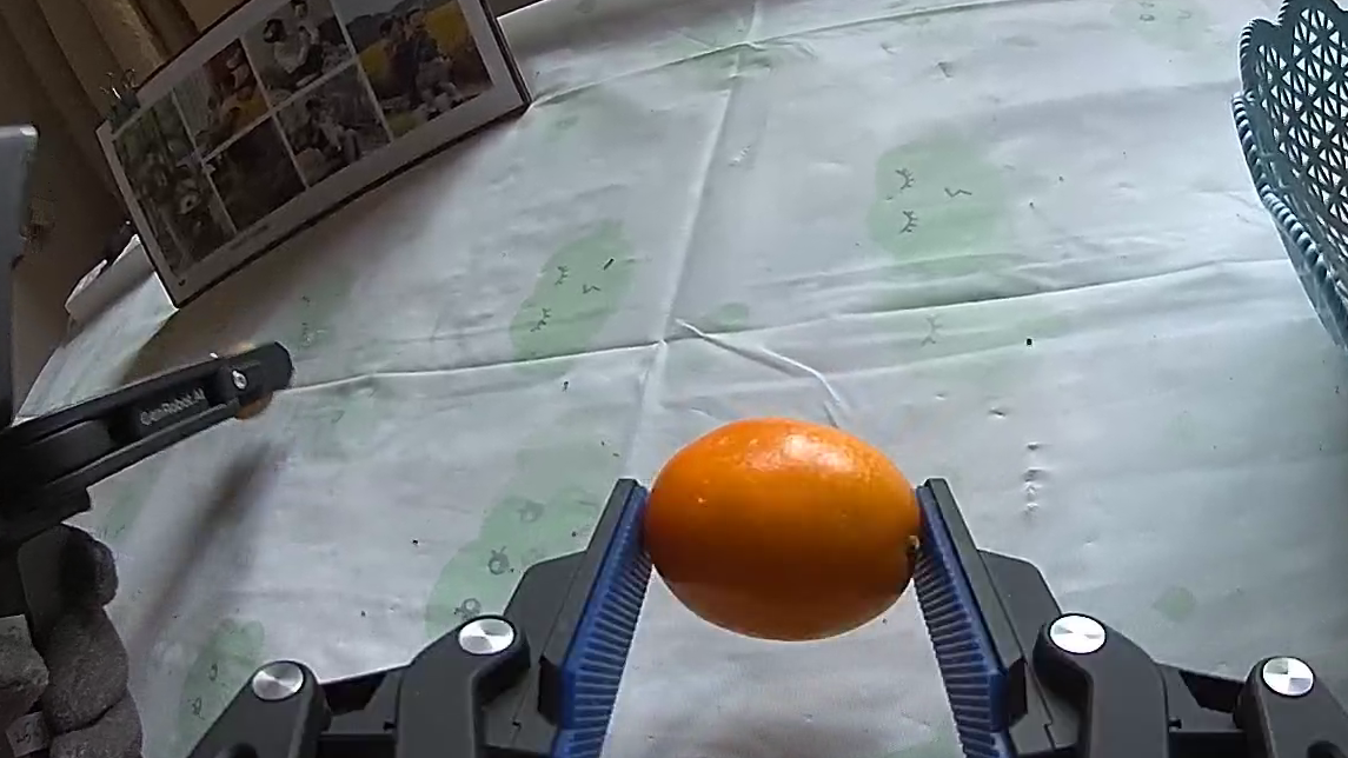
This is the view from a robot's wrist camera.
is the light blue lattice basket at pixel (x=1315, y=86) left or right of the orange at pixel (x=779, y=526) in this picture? right
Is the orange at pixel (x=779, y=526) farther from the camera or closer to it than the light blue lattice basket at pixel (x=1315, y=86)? closer
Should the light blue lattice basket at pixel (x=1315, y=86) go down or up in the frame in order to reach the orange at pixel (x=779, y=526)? down
